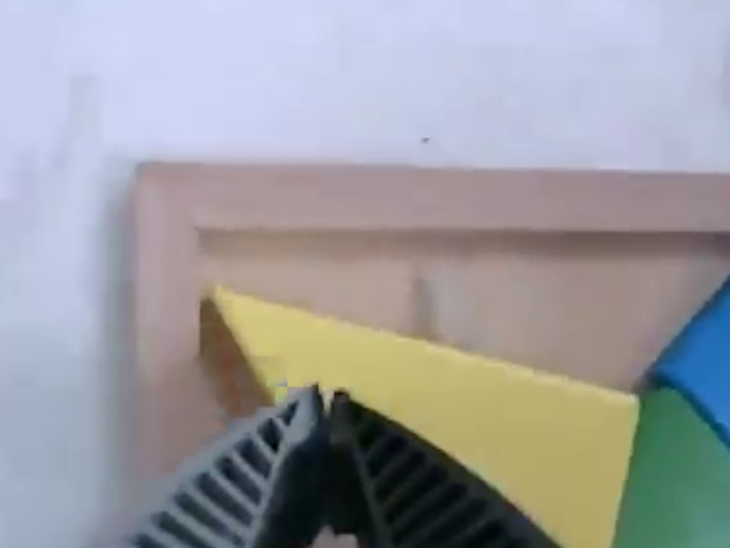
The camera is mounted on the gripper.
(1) Do you think pixel 657,86 or pixel 154,191 is closer to the camera?
Solution: Pixel 154,191
(2) What depth does the camera see pixel 569,238 at, in centimeters? Round it. Don't use digits.
Solution: Fifteen centimetres
(3) For the log: distance between pixel 657,86 and pixel 154,191, in centimeters? Round it. Don't use digits.
Solution: Nine centimetres
(4) Distance of pixel 237,72 from the lens, in centimeters? Round it. Don't use digits.
Solution: Fourteen centimetres
(5) Please report the distance between the lens and pixel 10,90. Answer in centimeters. Round it. Don't use digits.
Solution: Thirteen centimetres
(6) distance pixel 569,238 and pixel 10,90
Answer in centimeters. Round it. Don't use digits.
Solution: Nine centimetres
(7) How far is pixel 336,331 from where the picture was taken, in centimeters? Round it. Don't use digits.
Solution: Thirteen centimetres
